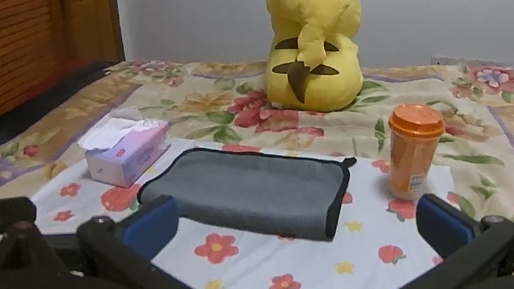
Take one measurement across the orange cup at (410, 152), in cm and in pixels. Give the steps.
True size: about 6.6 cm
Endpoints: (390, 152), (435, 152)
Apparent size = 435 - 390 = 45 px
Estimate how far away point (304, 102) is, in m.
0.84
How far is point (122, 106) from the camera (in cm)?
87.9
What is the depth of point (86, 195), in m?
0.53
